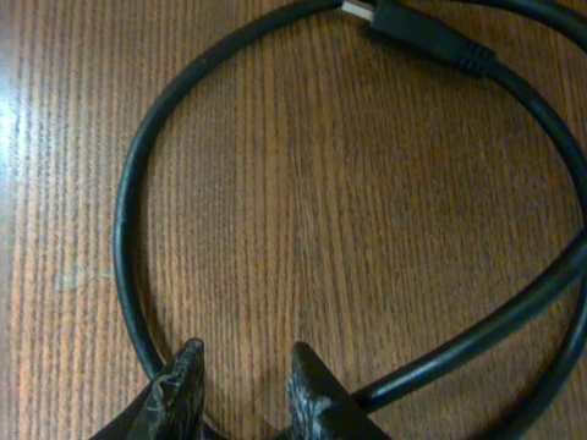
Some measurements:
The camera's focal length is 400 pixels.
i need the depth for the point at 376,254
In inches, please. That's 5.3 in.
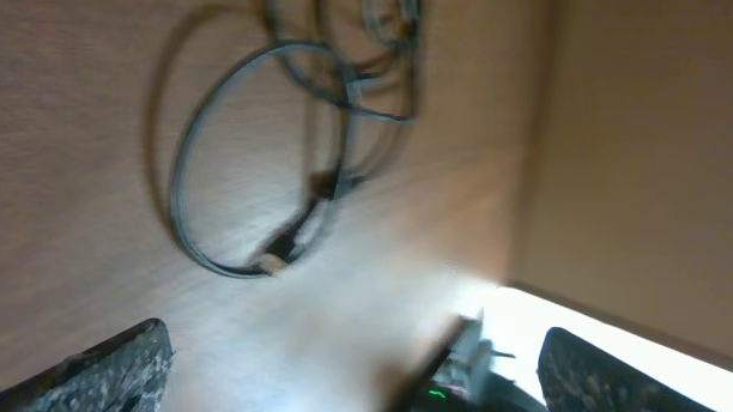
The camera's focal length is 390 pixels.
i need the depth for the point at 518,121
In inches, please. That's 28.5 in.
